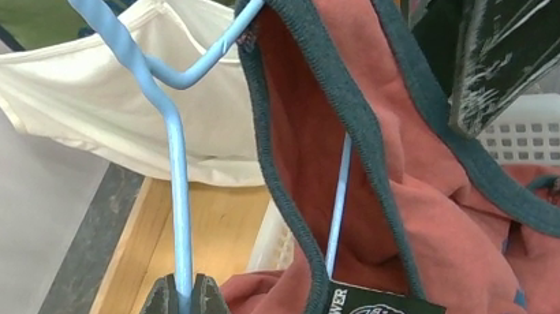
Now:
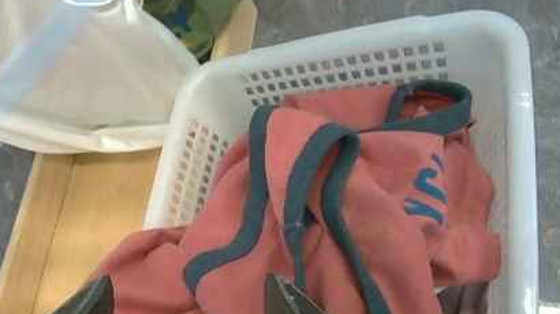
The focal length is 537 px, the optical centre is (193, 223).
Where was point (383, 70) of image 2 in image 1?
[506, 142]
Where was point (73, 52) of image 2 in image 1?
[201, 97]
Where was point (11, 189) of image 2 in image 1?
[116, 203]
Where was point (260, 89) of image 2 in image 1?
hidden
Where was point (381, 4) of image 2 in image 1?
hidden
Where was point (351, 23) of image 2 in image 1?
hidden
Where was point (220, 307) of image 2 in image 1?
out of view
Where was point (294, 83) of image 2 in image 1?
hidden
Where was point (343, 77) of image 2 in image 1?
hidden
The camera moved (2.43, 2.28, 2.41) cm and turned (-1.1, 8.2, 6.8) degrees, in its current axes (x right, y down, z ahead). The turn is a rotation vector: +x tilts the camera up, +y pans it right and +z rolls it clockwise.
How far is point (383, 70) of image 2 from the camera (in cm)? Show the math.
Match in image 1: (506, 142)
Lens distortion: small
Without the rotation = (506, 142) rotated by (1.1, -8.2, -6.8) degrees = (400, 107)
Parallax in y = 107 - 70 = 37 px
Pixels from centre = 107 - 223 = -116 px
Depth = (focal length · move down - pixels from centre · move ahead) / parallax = (537 · 2.28 - (-116) · 2.41) / 37 = (1224.36 - (-279.56)) / 37 = 1503.92 / 37 = 40.6 cm
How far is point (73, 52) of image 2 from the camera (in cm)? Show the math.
Match in image 1: (201, 97)
Lens distortion: small
Without the rotation = (201, 97) rotated by (1.1, -8.2, -6.8) degrees = (108, 89)
Parallax in y = 89 - 52 = 37 px
Pixels from centre = 89 - 223 = -134 px
Depth = (focal length · move down - pixels from centre · move ahead) / parallax = (537 · 2.28 - (-134) · 2.41) / 37 = (1224.36 - (-322.94)) / 37 = 1547.3 / 37 = 41.8 cm
